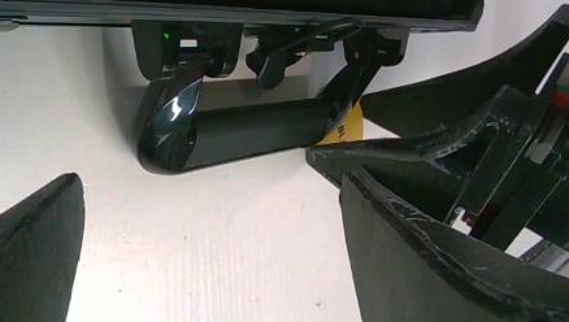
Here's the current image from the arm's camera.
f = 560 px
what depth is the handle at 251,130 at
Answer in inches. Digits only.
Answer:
9.5
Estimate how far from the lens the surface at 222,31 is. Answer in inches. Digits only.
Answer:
7.3
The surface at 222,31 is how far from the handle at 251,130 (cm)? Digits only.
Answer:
6.3
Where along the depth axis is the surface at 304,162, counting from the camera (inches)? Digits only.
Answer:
12.1
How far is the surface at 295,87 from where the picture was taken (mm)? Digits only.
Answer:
292
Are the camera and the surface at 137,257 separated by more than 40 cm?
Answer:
No
